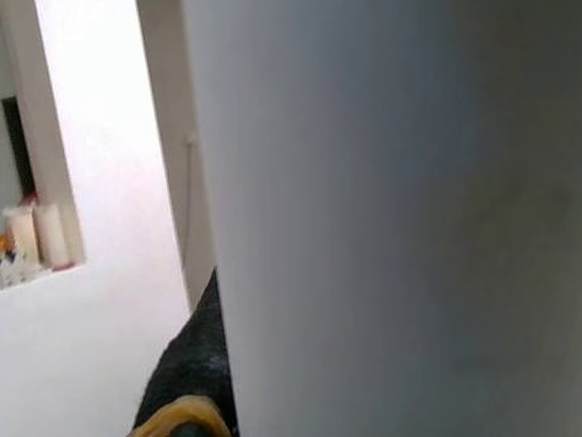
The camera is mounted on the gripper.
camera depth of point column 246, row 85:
5.4 cm
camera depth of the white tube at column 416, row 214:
4.9 cm
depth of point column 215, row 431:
6.9 cm
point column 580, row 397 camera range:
6.2 cm
